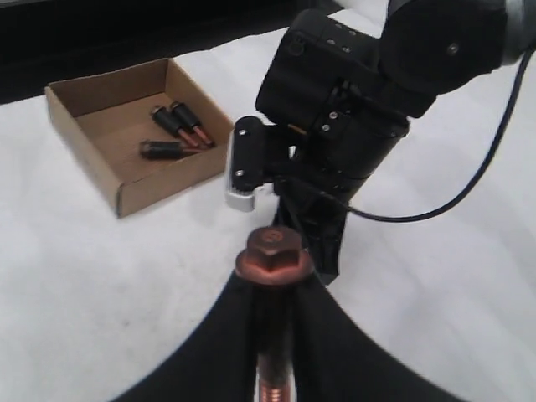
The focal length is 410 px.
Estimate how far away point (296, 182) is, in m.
0.306
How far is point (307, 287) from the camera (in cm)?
10.1
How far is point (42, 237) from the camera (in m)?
0.384
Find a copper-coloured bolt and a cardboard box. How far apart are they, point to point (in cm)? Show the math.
Copper-coloured bolt: at (274, 252), depth: about 10.1 cm
Cardboard box: at (168, 177), depth: about 42.5 cm
Offset across the image: about 10.6 cm
Depth offset = 42.5 - 10.1 = 32.4 cm
Distance = sqrt(offset across the image^2 + depth offset^2) = sqrt(10.6^2 + 32.4^2) = 34.1 cm
